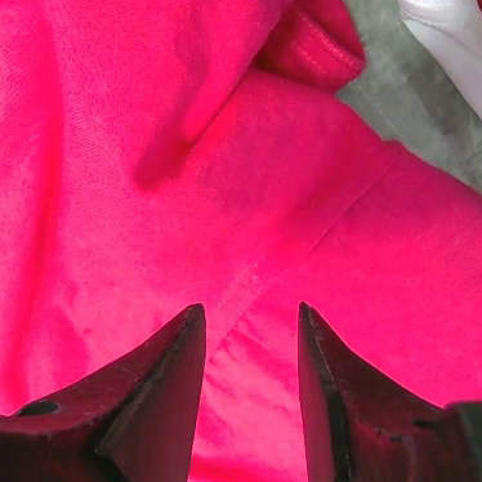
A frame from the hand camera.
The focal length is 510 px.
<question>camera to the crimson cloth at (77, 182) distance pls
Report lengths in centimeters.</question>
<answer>17.5 centimeters.</answer>
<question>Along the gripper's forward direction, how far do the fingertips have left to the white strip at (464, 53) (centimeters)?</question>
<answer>9.2 centimeters.</answer>
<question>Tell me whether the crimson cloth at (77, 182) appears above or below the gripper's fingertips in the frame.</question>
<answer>Above.</answer>
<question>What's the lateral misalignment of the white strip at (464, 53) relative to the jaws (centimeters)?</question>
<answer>Right 7.5 centimeters.</answer>
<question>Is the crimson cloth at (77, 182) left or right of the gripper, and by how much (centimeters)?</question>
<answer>Left 6.1 centimeters.</answer>
